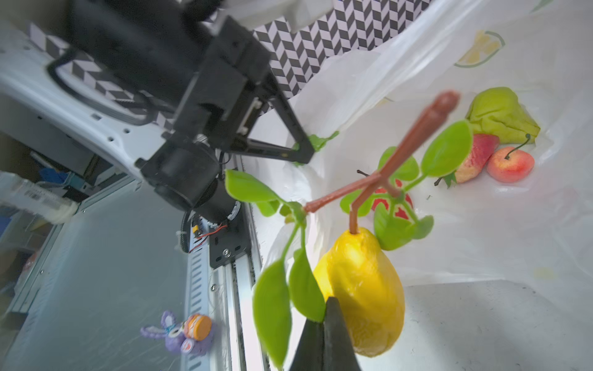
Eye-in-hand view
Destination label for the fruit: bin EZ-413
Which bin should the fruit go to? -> Bin EZ-413
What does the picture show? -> A wrist or gripper camera view shows a yellow fruit with a leafy stem up close, with more fake fruit on white plastic, a black robot arm and a small purple and orange toy nearby.
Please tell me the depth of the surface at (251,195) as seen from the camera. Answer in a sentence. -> Its depth is about 10.7 cm.
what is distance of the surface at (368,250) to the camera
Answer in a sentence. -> The surface at (368,250) sits about 10.3 cm away.
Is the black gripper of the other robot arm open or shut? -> Its jaws are open.
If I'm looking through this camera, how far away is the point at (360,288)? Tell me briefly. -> 9.5 cm from the camera.
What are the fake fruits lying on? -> They are on a white plastic sheet or bag.
